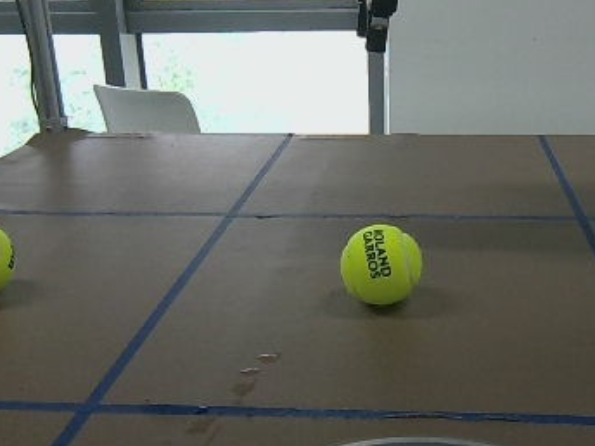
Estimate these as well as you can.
The distance between the lens and the point at (31, 294) is 0.75 m.
Depth-wise, of the point at (488, 223) and the point at (128, 104), the nearer is the point at (488, 223).
Taking depth into account, the point at (530, 310) and the point at (523, 201) are 0.29 m apart.
The depth of the point at (454, 363) is 0.59 m.
